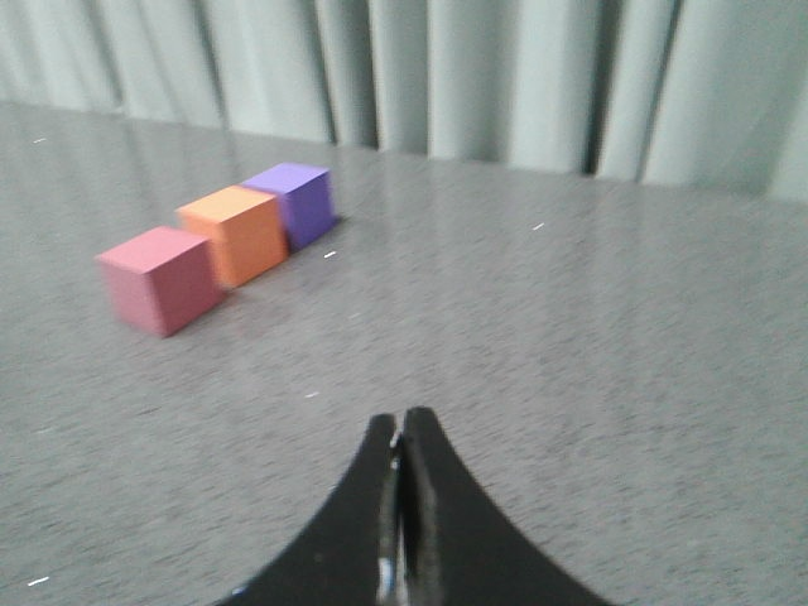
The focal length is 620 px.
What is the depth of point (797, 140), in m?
0.586
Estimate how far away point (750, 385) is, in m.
0.384
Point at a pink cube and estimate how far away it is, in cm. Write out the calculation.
Position in the image: (158, 274)
Endpoints: (112, 305), (210, 258)
Size in the image = sqrt((210 - 112)^2 + (305 - 258)^2) = 109 px
Actual size: about 8.6 cm
Depth = focal length * actual size / size in the image = 620 * 8.6 / 109 = 48.9 cm
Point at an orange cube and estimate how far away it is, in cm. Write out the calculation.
Position in the image: (240, 217)
Endpoints: (219, 191), (258, 275)
Size in the image = sqrt((258 - 219)^2 + (275 - 191)^2) = 93 px
Actual size: about 8.4 cm
Depth = focal length * actual size / size in the image = 620 * 8.4 / 93 = 56.0 cm
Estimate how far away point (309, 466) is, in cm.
35.5
